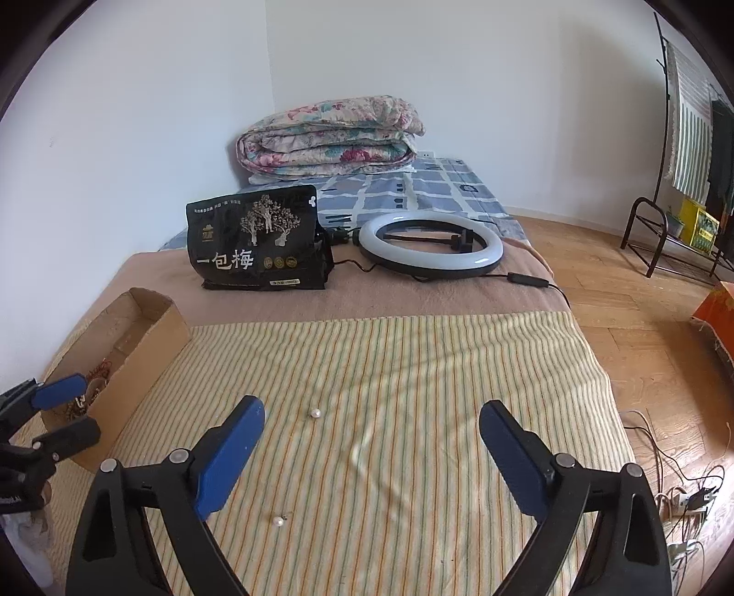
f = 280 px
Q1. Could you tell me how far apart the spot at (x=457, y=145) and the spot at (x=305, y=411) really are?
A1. around 1524 mm

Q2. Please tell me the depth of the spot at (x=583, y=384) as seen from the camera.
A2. around 236 mm

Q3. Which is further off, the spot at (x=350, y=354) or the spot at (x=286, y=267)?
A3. the spot at (x=286, y=267)

